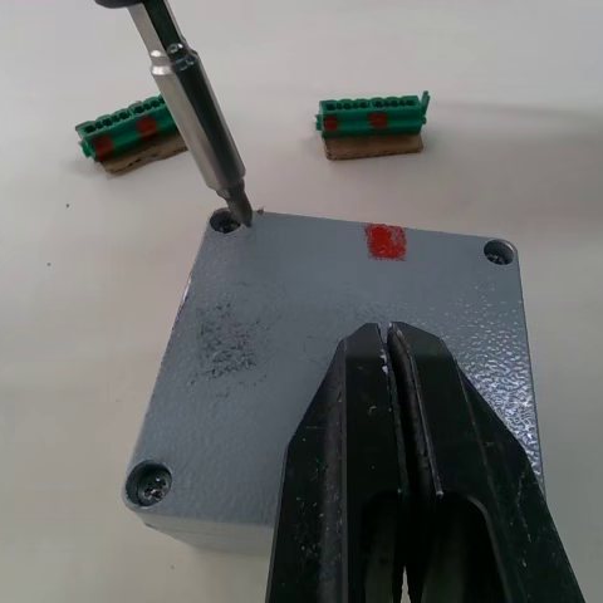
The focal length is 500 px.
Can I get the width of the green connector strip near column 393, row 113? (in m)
0.014 meters

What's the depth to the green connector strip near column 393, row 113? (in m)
0.193 meters

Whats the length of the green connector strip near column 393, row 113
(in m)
0.043 meters

